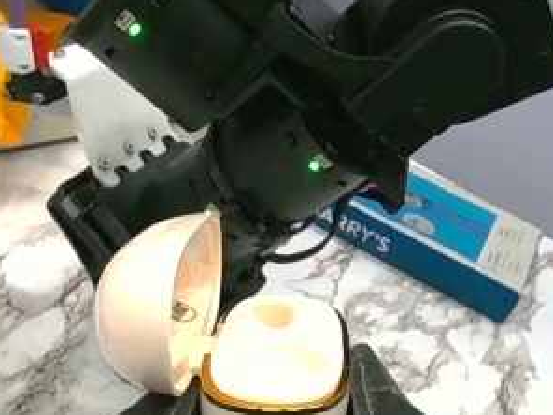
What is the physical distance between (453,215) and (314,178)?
34.0cm

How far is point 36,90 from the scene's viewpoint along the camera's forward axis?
352 mm

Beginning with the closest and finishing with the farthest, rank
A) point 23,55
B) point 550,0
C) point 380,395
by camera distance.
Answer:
point 380,395 < point 550,0 < point 23,55

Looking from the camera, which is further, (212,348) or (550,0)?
(550,0)

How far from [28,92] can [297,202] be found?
14.2 cm

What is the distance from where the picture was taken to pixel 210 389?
0.104 m

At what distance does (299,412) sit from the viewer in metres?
0.098

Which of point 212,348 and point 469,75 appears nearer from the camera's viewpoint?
point 212,348

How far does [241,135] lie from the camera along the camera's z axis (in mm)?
305

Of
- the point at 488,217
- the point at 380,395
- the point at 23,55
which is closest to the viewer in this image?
the point at 380,395

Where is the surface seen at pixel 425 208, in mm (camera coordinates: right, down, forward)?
(125, 1, 610)

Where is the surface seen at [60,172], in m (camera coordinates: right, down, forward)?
(-0.161, -0.025, 0.559)

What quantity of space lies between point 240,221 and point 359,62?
9.3 centimetres

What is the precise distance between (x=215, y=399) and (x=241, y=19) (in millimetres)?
194

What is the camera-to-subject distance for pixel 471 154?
76.3 centimetres

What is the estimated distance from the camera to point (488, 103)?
274mm

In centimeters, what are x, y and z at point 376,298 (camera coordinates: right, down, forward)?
(7.5, 6.8, 54.4)

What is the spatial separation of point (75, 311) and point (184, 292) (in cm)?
34.8

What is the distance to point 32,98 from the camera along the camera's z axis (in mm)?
355

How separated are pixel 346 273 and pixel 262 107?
28.5 cm

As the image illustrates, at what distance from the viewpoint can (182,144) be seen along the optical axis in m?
0.374

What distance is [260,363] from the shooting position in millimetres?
109

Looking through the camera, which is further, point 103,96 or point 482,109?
point 103,96
